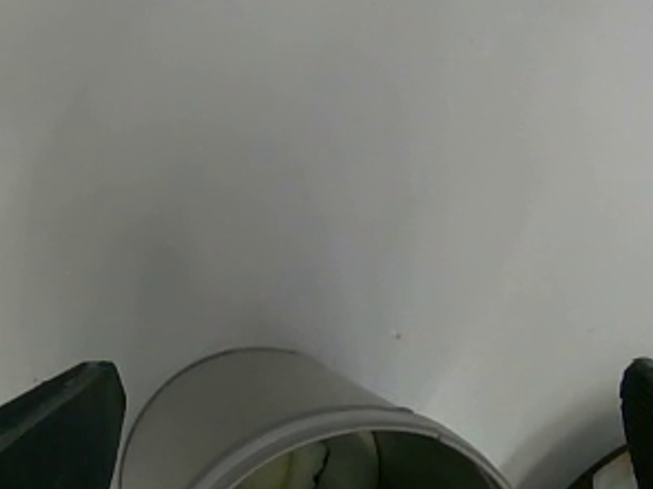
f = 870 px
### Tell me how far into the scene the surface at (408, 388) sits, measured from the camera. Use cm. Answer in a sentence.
The range from the camera to the surface at (408, 388) is 36.6 cm.

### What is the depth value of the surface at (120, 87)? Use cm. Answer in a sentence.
Looking through the camera, the surface at (120, 87) is about 33.9 cm away.

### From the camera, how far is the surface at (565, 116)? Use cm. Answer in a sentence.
The camera's distance to the surface at (565, 116) comes out to 38.5 cm.

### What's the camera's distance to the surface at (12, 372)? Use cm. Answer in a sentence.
The surface at (12, 372) has a depth from the camera of 32.8 cm.

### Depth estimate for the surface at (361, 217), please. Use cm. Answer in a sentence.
The camera sees the surface at (361, 217) at a depth of 36.2 cm.

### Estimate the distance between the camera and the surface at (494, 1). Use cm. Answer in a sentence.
Looking through the camera, the surface at (494, 1) is about 37.7 cm away.

